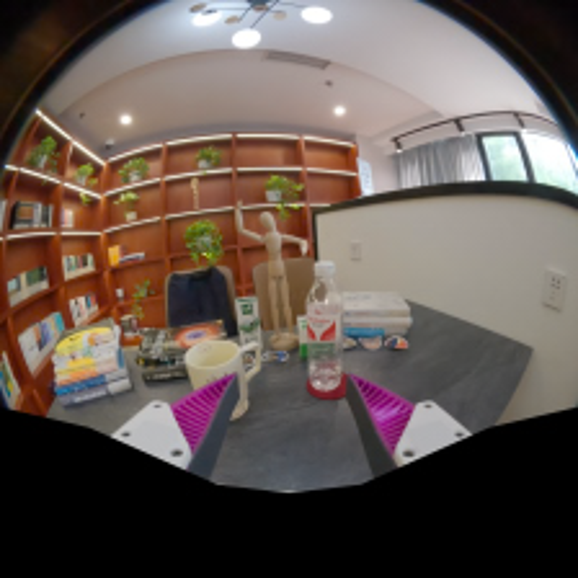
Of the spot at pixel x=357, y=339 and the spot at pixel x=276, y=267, the spot at pixel x=357, y=339 is lower.
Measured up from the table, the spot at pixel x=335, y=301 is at 0.170 m.
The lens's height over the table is 0.276 m.
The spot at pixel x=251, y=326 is 0.069 m above the table.
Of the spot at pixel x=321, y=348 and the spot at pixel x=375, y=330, the spot at pixel x=321, y=348 is higher.
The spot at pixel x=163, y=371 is 0.023 m above the table.
